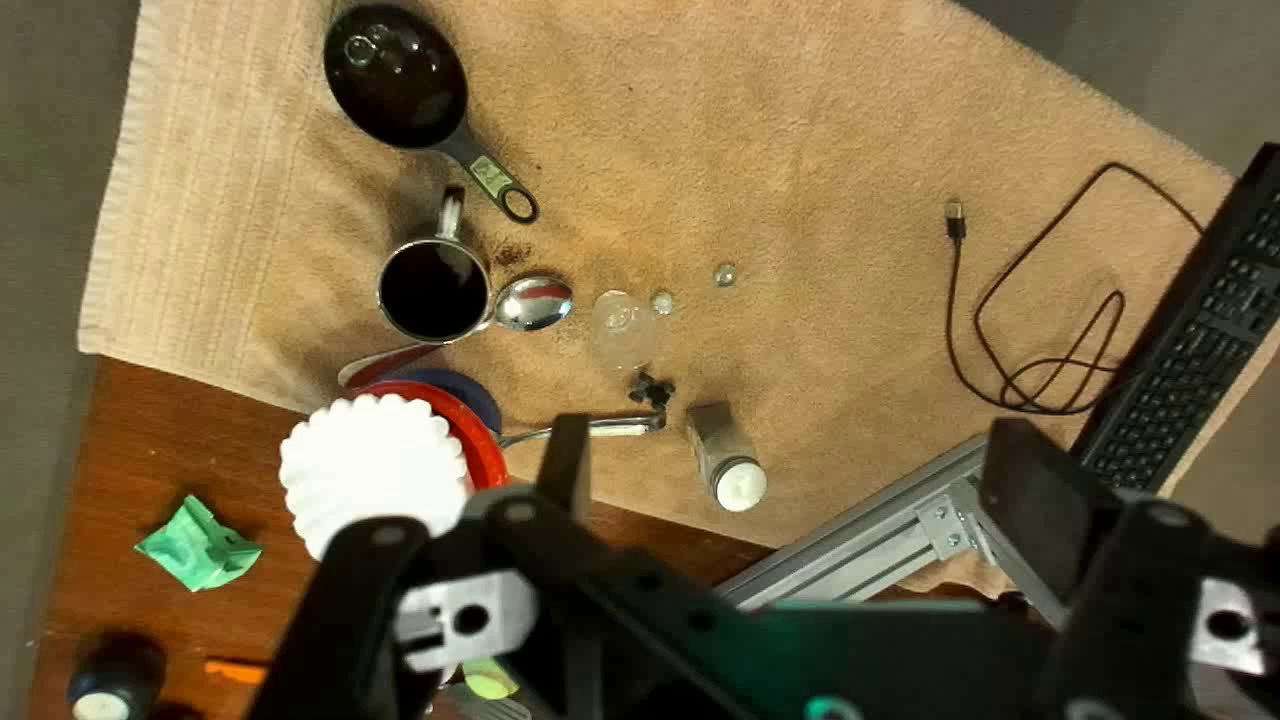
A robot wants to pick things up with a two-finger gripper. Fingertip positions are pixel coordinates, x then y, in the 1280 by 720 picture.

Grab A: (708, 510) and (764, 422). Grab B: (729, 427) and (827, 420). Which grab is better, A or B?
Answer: A

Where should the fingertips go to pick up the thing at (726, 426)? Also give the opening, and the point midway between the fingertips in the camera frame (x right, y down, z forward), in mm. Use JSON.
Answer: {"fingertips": [[692, 486], [767, 447]], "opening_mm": 68, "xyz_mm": [68, 84, 590]}

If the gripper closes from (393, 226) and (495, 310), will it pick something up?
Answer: Yes

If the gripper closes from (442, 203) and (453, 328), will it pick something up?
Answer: No

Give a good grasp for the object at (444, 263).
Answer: [[394, 223], [497, 309]]

